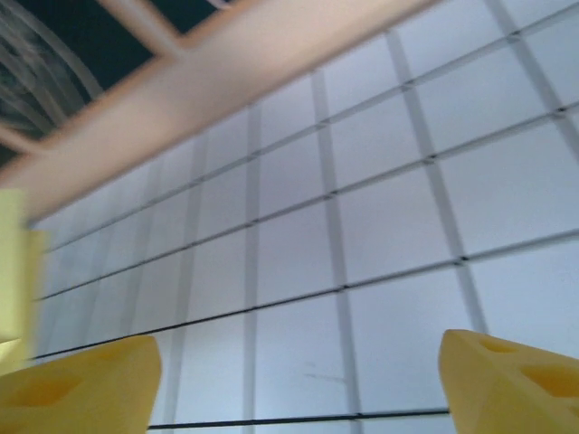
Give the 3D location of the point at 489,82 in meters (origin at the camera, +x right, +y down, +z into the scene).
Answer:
(0.182, -0.126, 0.322)

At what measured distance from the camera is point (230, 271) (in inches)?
15.60

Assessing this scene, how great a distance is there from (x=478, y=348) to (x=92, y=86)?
590mm

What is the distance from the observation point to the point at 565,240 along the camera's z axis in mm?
241

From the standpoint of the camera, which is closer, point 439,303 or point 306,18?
point 439,303

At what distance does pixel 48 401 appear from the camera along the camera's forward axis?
71mm

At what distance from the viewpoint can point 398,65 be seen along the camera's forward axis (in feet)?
1.28

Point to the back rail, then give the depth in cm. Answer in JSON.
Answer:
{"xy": [271, 63], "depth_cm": 48.9}

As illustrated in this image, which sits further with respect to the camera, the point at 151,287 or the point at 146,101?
the point at 146,101

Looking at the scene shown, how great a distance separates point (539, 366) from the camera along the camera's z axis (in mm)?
70

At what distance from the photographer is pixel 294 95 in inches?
18.38

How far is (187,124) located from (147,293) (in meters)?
0.28

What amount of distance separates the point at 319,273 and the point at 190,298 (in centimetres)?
16.8

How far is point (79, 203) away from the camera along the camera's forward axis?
68.8 centimetres

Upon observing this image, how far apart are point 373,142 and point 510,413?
0.33 meters

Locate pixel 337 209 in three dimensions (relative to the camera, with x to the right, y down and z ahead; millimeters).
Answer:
(48, -11, 354)

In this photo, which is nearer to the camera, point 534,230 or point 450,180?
point 534,230

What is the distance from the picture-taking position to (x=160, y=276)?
1.504 ft
